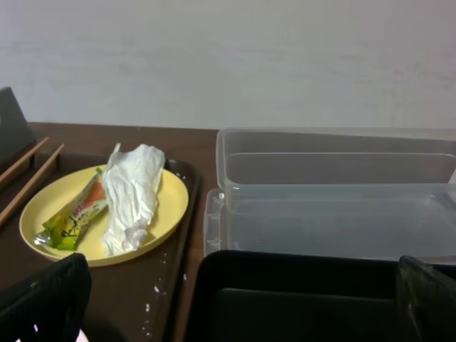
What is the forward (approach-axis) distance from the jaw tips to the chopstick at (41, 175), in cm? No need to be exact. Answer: 31 centimetres forward.
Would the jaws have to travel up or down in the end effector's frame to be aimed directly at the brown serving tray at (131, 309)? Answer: Go down.
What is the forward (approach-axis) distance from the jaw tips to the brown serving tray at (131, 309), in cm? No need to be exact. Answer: 12 centimetres forward.
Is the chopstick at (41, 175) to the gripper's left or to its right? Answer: I'd say left.
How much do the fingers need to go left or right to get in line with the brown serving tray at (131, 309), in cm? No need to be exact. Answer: 9 centimetres to the left, more or less.
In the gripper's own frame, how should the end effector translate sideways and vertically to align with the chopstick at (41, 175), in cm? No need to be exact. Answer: It's 28 centimetres to the left and 11 centimetres down in the gripper's frame.
